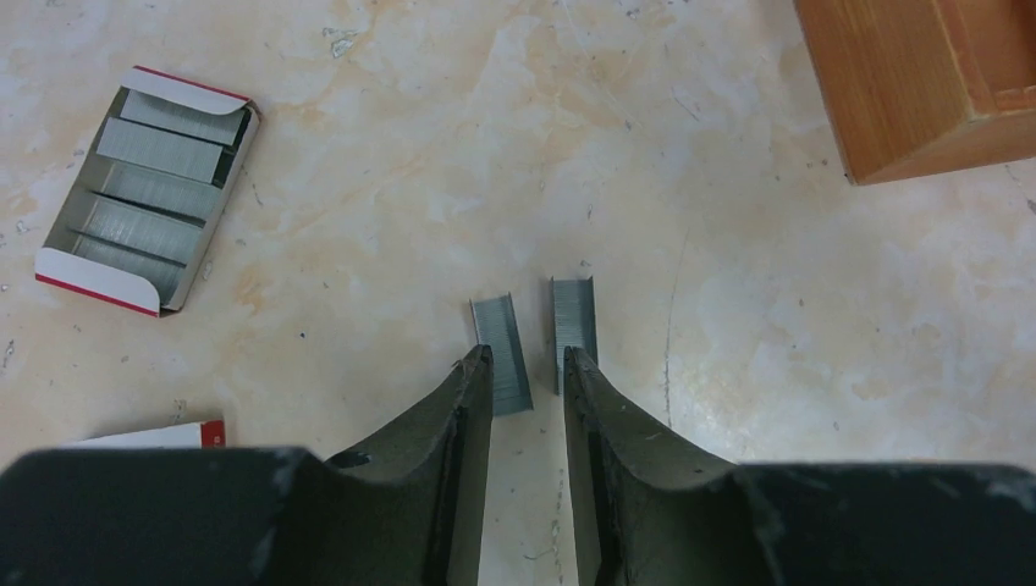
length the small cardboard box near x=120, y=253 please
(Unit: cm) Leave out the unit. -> 7.0
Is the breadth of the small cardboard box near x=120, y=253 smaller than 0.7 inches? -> no
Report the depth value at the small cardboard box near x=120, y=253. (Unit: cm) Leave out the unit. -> 15.4
